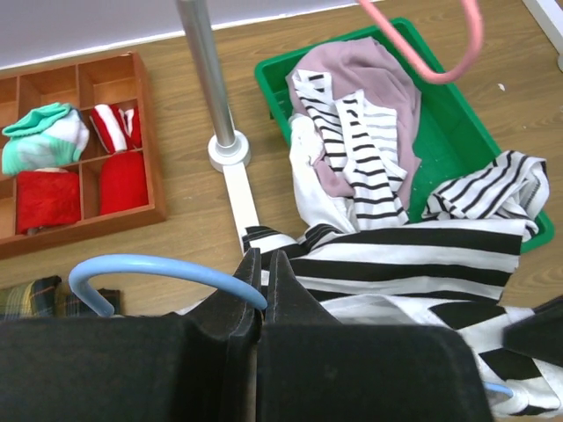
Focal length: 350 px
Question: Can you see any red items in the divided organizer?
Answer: Yes, there are red items in the divided organizer.

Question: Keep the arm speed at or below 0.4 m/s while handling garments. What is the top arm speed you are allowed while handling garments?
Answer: The top arm speed allowed is 0.4 m/s.

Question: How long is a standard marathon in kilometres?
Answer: About 42.2 kilometres

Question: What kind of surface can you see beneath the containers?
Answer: A brown wood-look surface

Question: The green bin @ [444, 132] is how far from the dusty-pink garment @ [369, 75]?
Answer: 141 mm

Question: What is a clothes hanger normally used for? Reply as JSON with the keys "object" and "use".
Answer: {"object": "clothes hanger", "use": "hanging up clothes"}

